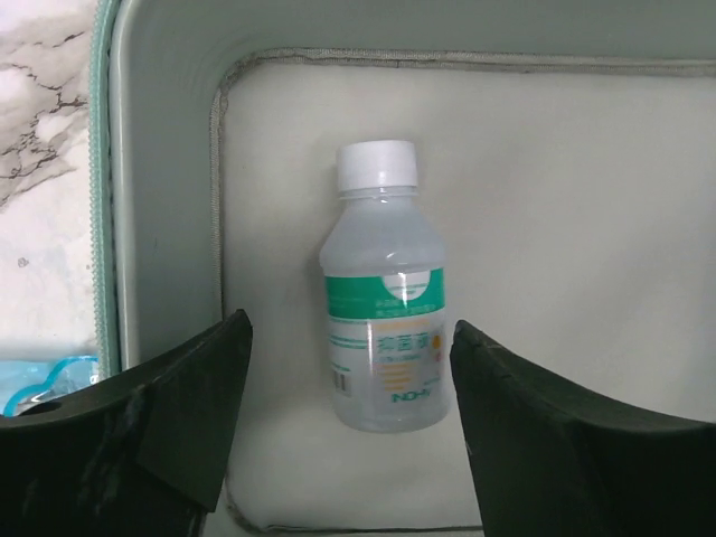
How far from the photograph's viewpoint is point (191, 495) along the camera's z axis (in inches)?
4.24

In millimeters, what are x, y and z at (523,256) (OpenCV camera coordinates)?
(69, -7, 187)

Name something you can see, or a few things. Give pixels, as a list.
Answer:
- clear bottle (386, 303)

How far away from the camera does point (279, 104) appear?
179mm

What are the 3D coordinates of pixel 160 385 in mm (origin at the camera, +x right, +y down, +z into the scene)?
(-42, 23, 91)

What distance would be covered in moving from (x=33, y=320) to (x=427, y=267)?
0.173 m

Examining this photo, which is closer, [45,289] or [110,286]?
[110,286]

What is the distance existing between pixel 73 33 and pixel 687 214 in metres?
0.269

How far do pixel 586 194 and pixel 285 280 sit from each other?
0.435 ft

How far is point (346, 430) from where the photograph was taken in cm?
19.8

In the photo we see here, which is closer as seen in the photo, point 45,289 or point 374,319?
point 374,319

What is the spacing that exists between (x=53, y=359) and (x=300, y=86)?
15.8 centimetres

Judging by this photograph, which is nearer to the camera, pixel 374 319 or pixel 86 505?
pixel 86 505

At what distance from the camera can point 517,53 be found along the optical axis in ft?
0.565

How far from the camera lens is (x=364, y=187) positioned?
15.1cm

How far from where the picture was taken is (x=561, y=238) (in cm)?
18.7

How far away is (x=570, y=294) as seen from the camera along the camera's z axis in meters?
0.190

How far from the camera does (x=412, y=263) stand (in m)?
0.146
